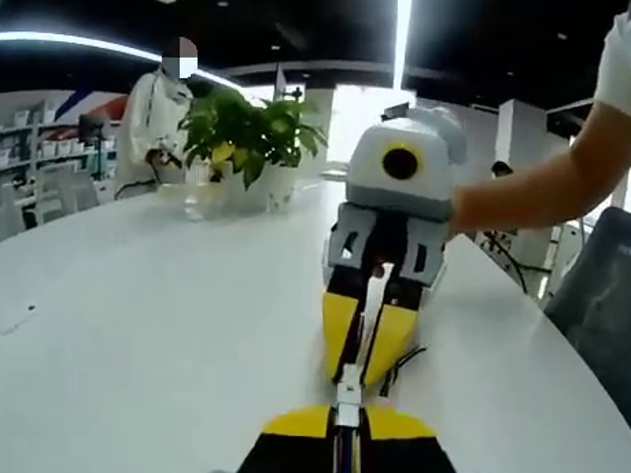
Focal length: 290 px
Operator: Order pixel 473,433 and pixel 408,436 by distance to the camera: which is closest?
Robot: pixel 408,436
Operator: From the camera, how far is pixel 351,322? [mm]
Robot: 157 mm
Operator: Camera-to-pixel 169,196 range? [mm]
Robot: 690 mm
